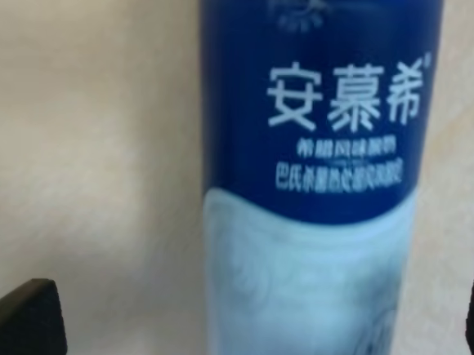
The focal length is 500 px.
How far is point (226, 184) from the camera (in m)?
0.10
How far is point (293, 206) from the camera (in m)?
0.09
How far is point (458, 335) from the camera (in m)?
0.17
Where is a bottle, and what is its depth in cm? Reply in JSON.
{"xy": [318, 82], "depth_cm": 8.2}
